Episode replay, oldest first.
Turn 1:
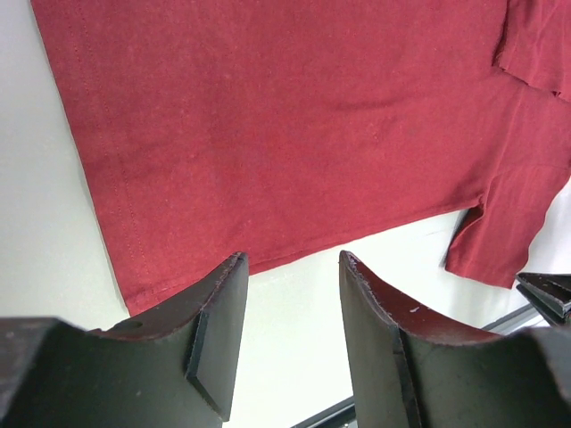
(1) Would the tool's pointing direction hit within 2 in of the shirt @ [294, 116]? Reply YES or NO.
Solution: YES
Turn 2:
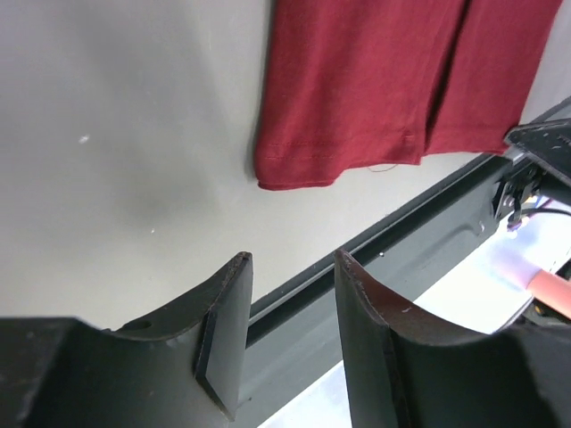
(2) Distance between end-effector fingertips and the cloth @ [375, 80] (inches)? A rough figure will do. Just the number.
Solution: 4
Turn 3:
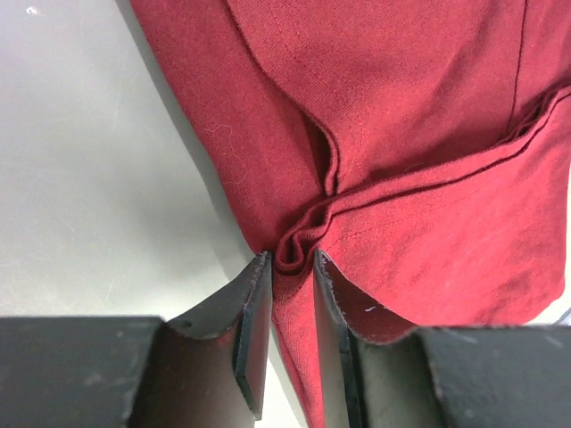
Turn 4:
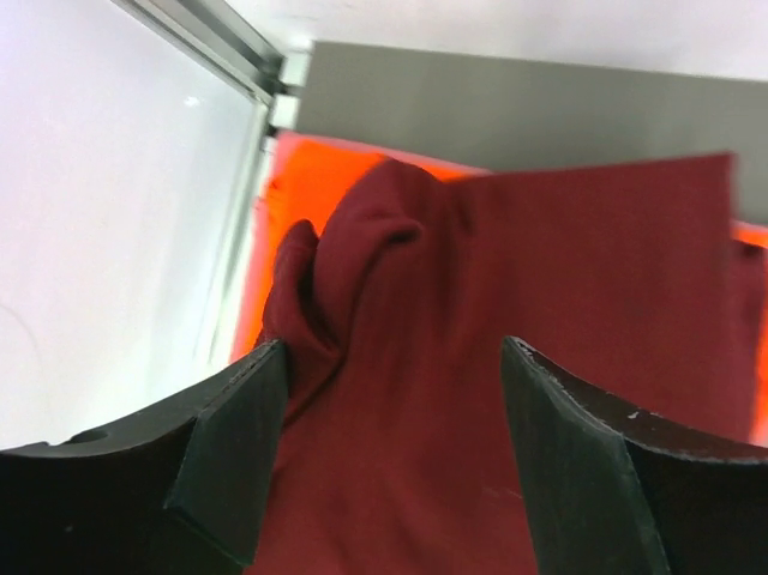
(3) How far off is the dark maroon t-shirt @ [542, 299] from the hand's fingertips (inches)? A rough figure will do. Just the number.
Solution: 3
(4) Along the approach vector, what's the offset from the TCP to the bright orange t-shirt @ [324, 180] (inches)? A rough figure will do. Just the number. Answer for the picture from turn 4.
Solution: 5
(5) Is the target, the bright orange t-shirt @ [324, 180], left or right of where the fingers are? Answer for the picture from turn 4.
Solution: left
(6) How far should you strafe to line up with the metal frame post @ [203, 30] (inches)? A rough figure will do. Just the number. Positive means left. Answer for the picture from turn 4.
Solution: 4
